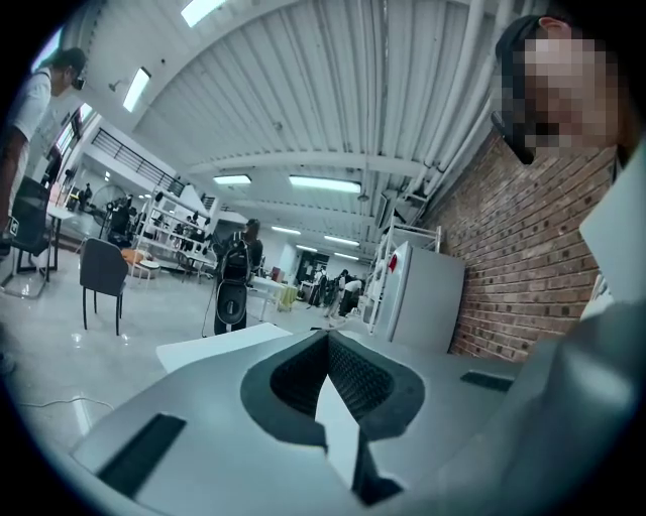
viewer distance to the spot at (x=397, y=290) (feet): 3.5
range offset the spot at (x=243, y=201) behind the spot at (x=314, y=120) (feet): 9.2
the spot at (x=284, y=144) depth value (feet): 6.9
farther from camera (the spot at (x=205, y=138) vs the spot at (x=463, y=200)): spot at (x=205, y=138)
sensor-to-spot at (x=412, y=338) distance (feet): 3.1
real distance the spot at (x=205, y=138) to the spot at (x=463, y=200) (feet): 13.7
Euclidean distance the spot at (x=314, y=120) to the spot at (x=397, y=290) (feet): 7.1
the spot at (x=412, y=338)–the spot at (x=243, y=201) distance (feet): 17.3
